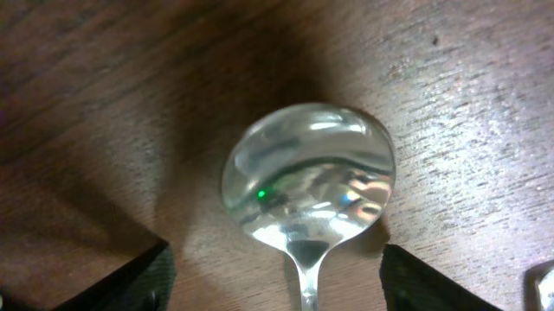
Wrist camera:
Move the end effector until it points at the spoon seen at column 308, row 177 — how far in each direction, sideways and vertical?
Right: 0.4 in and up: 1.4 in
